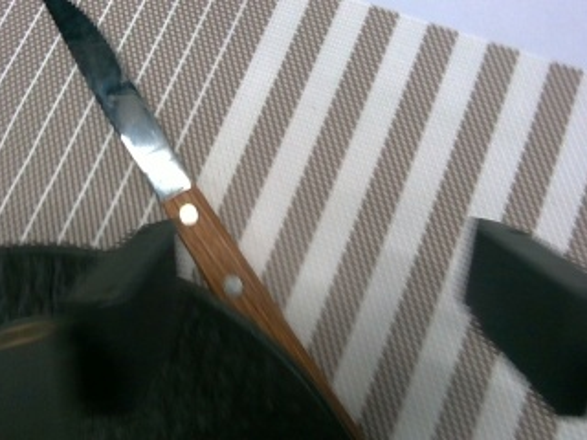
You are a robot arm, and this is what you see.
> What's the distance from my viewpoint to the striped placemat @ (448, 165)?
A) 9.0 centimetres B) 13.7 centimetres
B)
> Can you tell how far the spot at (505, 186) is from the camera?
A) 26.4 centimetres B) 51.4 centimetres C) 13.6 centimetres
C)
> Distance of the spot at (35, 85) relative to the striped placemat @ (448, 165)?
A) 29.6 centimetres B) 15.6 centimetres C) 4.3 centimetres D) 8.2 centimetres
B)
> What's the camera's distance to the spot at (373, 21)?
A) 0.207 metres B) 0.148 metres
B)
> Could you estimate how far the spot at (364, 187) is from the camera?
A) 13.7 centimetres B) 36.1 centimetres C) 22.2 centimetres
A)
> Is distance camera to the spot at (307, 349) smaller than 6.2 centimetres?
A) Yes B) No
B)
